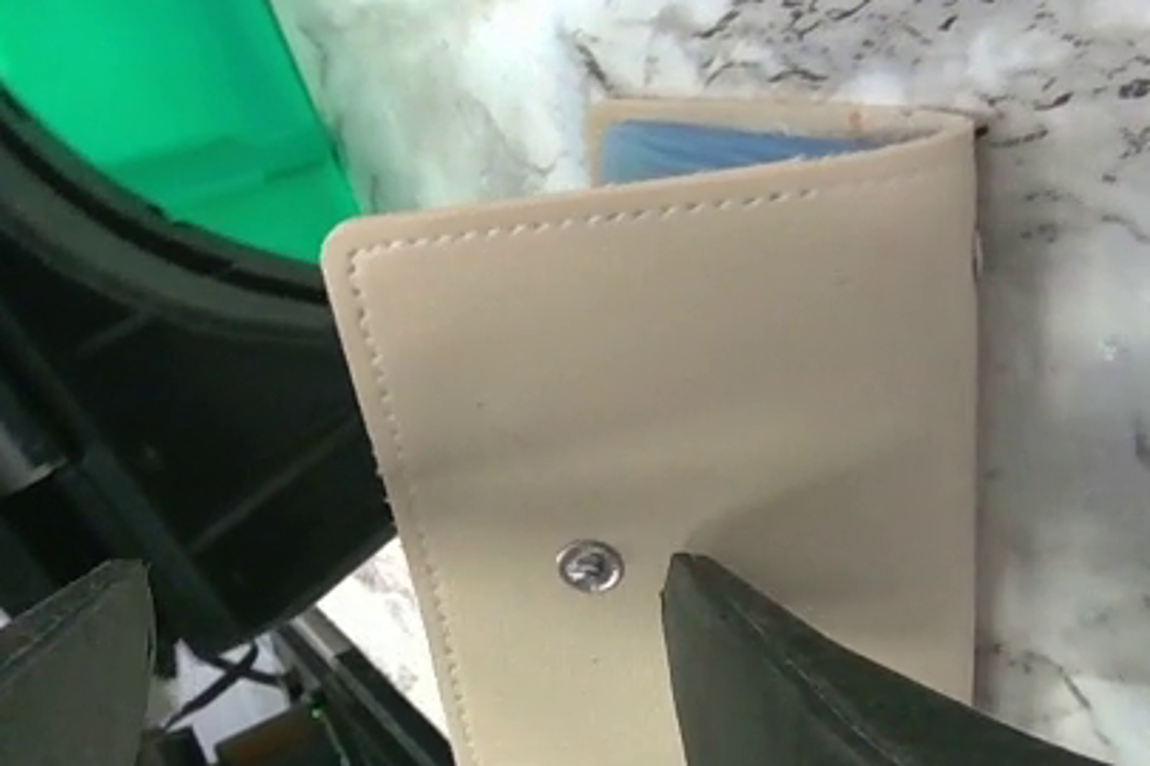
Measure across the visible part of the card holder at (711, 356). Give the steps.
Real span: about 7.9 cm
Opposite edges: (385, 474), (975, 464)
Span in pixels = sqrt((975 - 385)^2 + (474 - 464)^2) = 590 px
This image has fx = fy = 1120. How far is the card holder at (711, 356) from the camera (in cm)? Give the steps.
Depth = focal length * real span / span in pixels = 1120 * 7.9 / 590 = 15.0 cm
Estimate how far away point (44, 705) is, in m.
0.107
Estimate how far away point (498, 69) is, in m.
0.221
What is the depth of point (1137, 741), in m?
0.143
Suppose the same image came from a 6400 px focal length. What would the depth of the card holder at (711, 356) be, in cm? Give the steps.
Depth = focal length * real span / span in pixels = 6400 * 7.9 / 590 = 85.7 cm
